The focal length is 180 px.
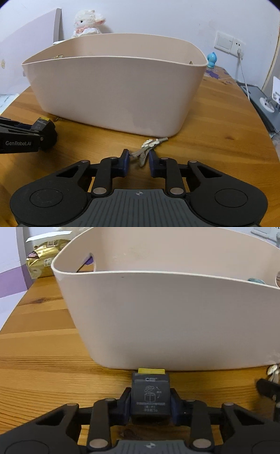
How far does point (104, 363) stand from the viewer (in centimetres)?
17.2

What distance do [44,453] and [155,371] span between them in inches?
4.76

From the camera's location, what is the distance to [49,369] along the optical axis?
19.4 centimetres

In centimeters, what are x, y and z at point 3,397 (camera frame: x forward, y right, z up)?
(16.4, -17.6, -6.9)

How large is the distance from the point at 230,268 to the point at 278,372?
0.20 m

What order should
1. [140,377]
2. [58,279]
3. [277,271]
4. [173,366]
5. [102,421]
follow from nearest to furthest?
[102,421], [58,279], [140,377], [173,366], [277,271]

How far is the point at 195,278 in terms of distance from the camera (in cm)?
9.0

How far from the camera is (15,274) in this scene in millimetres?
458

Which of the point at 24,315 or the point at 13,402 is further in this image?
the point at 24,315

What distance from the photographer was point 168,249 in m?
0.26

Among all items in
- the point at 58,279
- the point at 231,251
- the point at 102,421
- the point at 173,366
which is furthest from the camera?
the point at 231,251

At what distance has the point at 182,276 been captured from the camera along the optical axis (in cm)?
9.0

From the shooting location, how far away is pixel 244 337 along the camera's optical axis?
0.13m

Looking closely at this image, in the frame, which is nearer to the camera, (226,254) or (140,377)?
(140,377)

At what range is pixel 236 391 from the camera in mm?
167

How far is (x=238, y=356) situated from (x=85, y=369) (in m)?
0.17

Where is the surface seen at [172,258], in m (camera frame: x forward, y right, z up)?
(0.273, 0.053, 0.141)

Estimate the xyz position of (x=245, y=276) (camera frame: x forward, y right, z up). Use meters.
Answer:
(0.277, 0.198, 0.125)

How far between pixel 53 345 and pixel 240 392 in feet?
0.79

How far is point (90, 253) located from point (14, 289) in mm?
478

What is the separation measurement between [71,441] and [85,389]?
0.12 m

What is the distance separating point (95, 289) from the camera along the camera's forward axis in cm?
10.1

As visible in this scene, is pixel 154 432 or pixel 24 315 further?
pixel 24 315
